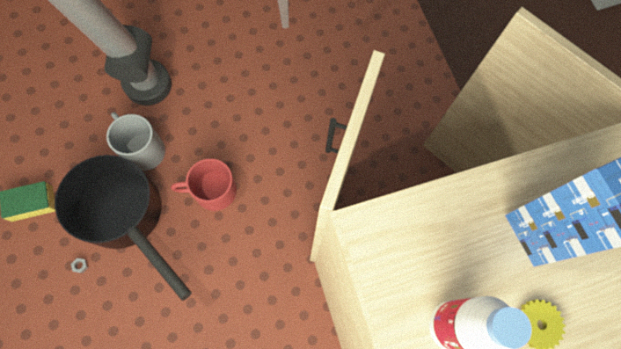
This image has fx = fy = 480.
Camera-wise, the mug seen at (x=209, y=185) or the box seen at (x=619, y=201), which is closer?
The box.

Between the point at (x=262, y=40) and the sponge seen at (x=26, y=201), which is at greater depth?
The point at (x=262, y=40).

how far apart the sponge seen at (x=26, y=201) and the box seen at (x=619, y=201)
100.7 centimetres.

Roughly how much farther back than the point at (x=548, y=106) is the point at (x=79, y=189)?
30.3 centimetres.

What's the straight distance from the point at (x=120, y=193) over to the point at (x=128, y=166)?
6.7 centimetres.

